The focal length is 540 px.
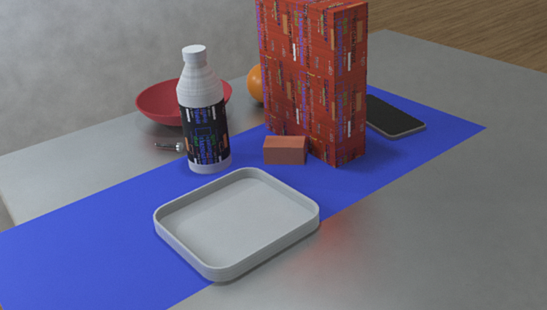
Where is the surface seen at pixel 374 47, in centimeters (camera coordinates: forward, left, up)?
(112.5, -21.1, 22.5)

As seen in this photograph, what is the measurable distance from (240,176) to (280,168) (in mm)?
59

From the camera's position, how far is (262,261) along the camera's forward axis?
0.57m

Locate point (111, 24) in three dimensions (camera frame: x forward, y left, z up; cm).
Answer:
(110.2, 33.5, 26.9)

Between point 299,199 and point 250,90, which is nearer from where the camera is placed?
point 299,199

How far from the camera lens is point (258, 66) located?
0.90 m

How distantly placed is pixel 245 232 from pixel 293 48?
25.2cm

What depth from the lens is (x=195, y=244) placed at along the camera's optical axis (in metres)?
0.60

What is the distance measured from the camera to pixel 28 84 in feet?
3.44

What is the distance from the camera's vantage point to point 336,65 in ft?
2.15

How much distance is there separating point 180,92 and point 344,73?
0.21 meters

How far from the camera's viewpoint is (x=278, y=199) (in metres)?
0.67

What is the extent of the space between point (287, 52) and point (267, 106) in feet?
0.38

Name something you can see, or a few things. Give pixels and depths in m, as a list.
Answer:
- box (315, 68): 0.684 m
- bottle (203, 114): 0.690 m
- tray (235, 222): 0.632 m
- block (284, 149): 0.731 m

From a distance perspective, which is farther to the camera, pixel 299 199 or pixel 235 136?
pixel 235 136

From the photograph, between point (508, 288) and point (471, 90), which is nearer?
point (508, 288)

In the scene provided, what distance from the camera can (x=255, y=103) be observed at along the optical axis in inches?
36.41

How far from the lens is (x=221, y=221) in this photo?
0.64 metres
